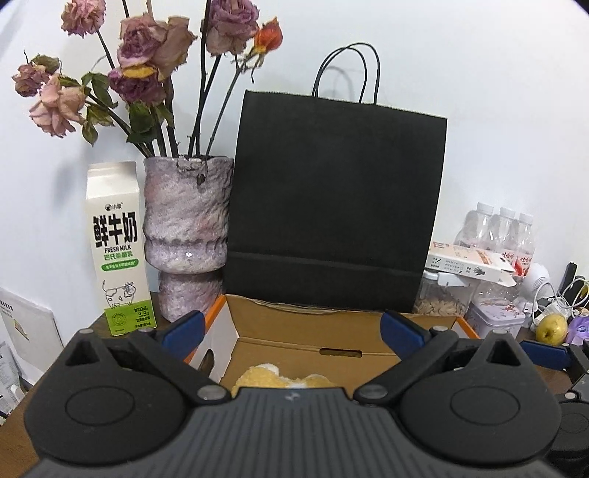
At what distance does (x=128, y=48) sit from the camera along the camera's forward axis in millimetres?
171

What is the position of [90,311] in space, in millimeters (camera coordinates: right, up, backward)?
(-483, -159, -510)

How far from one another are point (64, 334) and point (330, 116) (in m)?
0.84

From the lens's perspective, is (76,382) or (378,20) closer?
(76,382)

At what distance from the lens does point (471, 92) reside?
0.36 meters

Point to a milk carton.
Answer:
(118,250)

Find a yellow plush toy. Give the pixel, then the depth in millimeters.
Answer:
(265, 379), 231 millimeters

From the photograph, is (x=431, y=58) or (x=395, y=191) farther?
(x=431, y=58)

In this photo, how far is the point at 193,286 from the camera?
35.4cm

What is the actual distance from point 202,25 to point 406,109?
0.33 meters

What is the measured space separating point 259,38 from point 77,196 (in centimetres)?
49.7

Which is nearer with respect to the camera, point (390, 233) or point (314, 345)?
point (390, 233)

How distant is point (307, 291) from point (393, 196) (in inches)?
6.26

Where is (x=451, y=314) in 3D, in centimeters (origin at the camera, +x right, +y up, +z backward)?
(23.9, -10.5, -35.7)

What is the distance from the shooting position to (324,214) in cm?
32.1

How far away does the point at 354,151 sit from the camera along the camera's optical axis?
0.30 meters

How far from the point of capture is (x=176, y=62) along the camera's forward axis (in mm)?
212

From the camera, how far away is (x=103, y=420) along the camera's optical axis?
0.130 feet

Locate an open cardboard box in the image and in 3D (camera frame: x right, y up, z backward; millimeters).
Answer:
(295, 331), at (3, -114, -348)

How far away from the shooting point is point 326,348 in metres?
0.36

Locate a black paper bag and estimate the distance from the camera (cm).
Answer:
(335,199), 31.5 cm
